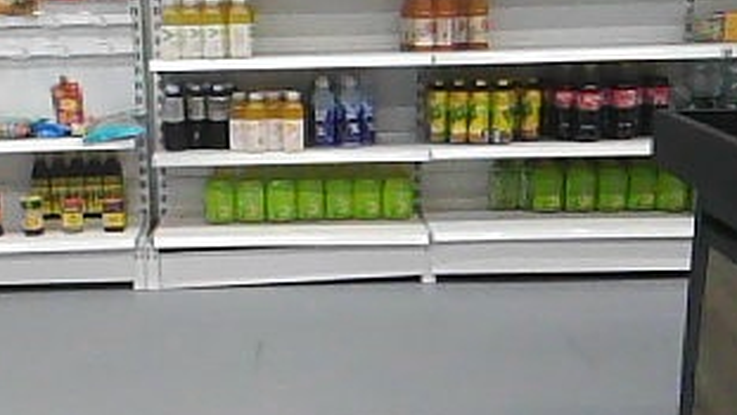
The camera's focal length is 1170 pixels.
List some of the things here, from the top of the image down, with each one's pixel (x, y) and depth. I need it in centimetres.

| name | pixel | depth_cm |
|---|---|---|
| white shelf | [195, 160] | 372.8 |
| green bottle | [612, 176] | 385.4 |
| green bottle | [546, 181] | 386.2 |
| white shelf | [171, 235] | 376.4 |

